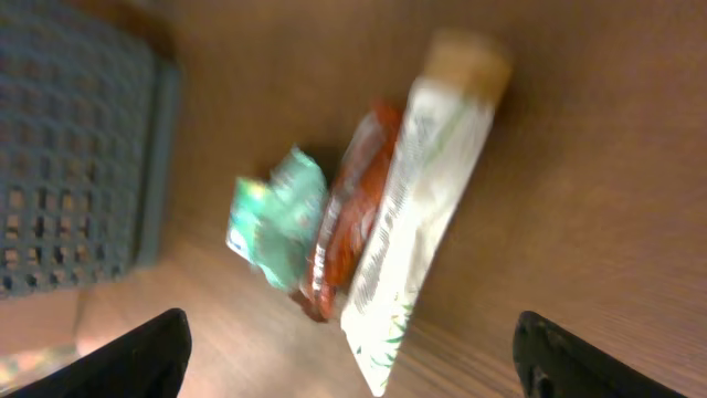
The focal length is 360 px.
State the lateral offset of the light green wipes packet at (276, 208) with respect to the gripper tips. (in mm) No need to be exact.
left by 62 millimetres
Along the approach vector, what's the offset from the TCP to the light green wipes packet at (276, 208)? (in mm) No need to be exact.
193 millimetres
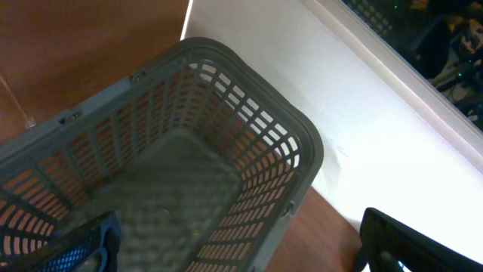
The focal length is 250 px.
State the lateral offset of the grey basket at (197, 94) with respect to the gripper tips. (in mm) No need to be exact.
left by 94 millimetres
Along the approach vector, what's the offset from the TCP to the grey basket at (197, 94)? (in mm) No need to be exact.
425 millimetres
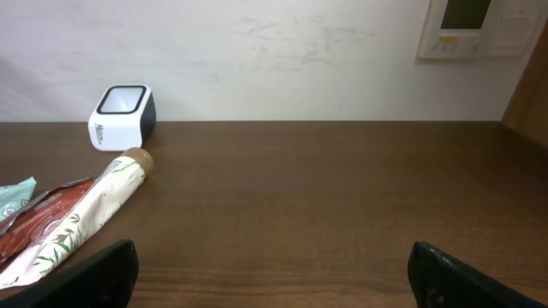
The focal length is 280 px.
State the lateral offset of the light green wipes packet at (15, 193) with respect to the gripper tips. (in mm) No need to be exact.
left by 317 millimetres
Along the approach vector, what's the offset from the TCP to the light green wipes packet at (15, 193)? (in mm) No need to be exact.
214 millimetres
